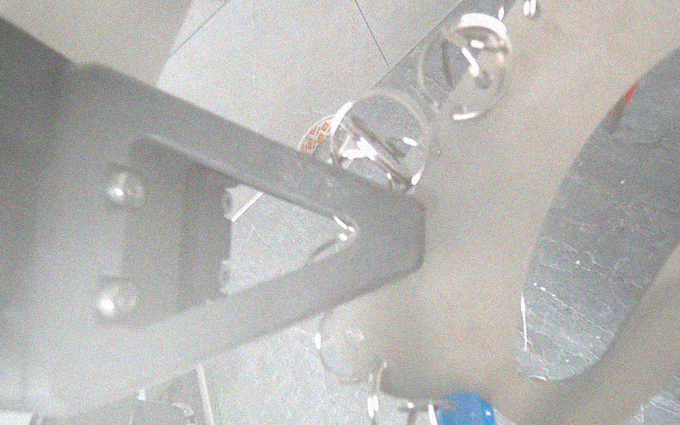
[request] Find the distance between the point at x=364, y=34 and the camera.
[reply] Looking through the camera, the point at x=364, y=34 is about 612 millimeters away.
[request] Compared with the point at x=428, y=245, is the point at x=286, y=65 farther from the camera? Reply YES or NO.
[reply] YES
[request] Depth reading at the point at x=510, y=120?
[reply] The depth of the point at x=510, y=120 is 88 millimeters.
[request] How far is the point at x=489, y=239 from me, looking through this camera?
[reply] In camera coordinates, the point at x=489, y=239 has a depth of 86 millimeters.
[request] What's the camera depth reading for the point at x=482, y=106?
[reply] The camera's distance to the point at x=482, y=106 comes out to 89 millimeters.
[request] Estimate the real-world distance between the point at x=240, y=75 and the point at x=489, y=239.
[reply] The vector from the point at x=240, y=75 to the point at x=489, y=239 has a length of 550 millimeters.
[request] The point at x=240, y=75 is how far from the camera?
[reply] Relative to the camera, the point at x=240, y=75 sits at a depth of 573 millimeters.
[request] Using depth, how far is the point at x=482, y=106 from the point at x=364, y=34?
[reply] The straight-line distance between the point at x=482, y=106 and the point at x=364, y=34 is 574 millimeters.
